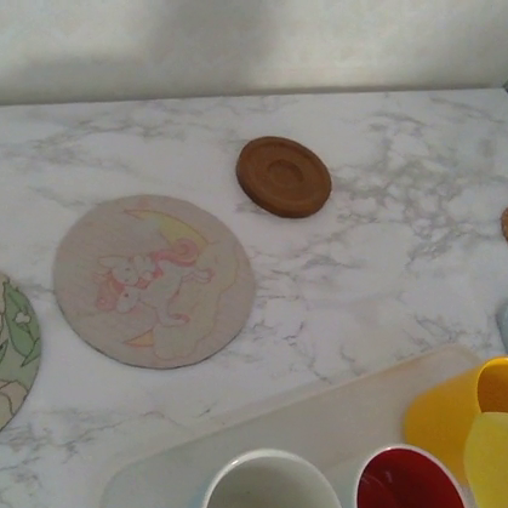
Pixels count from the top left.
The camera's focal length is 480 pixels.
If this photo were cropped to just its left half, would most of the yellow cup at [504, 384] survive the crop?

No.

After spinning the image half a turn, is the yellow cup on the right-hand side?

No.

